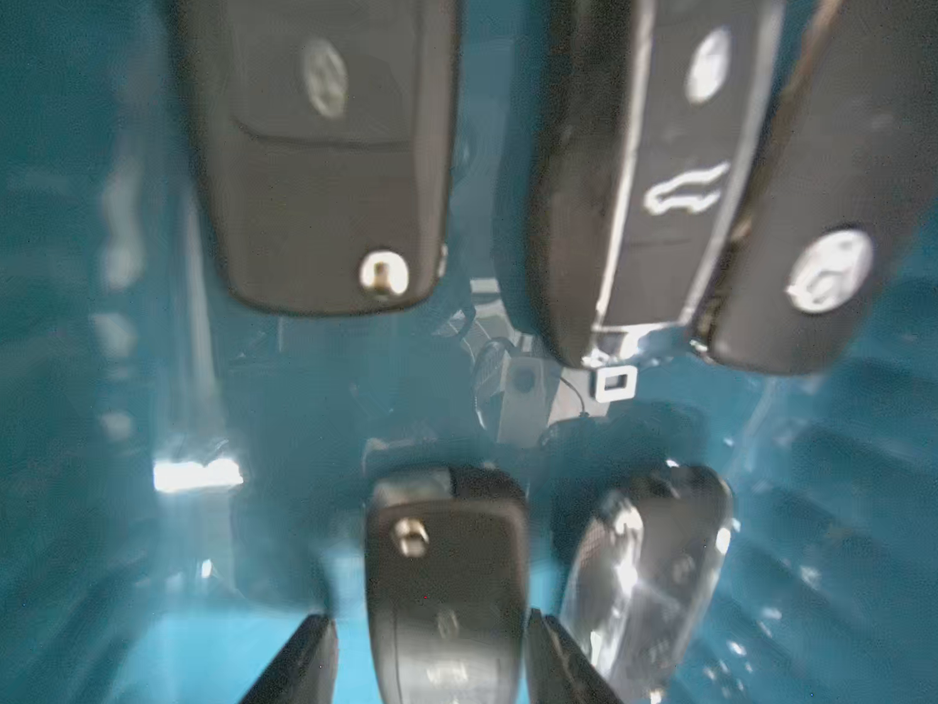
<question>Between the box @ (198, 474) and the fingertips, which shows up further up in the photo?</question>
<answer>The box @ (198, 474)</answer>
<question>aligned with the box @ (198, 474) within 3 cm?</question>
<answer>No</answer>
